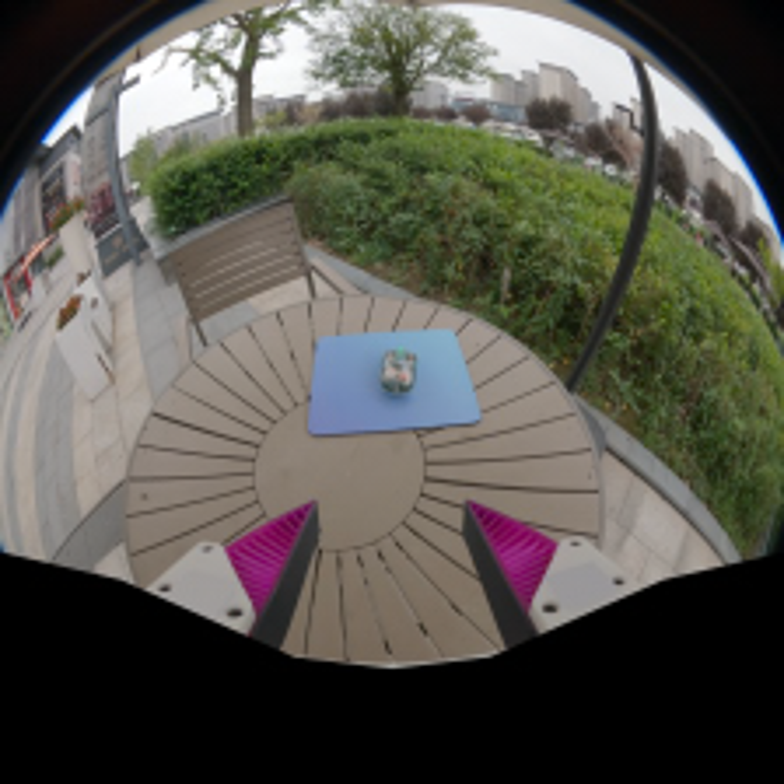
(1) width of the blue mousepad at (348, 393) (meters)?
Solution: 0.258 meters.
